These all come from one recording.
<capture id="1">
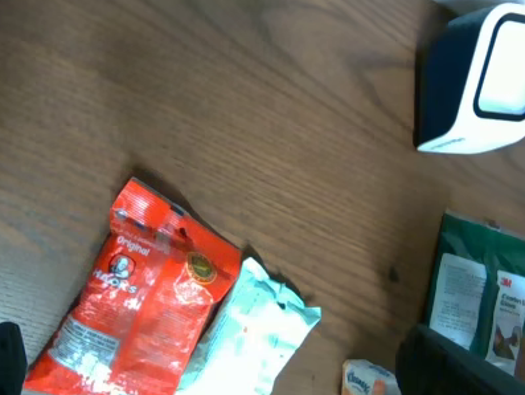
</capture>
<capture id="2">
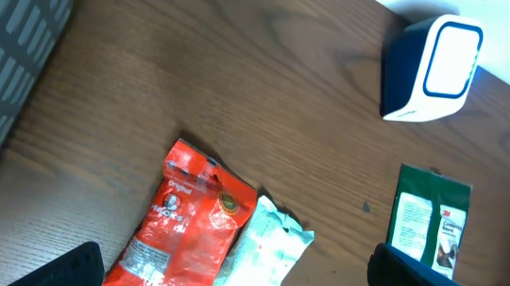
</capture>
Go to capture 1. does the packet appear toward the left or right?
Left
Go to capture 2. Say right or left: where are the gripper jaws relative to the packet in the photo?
Right
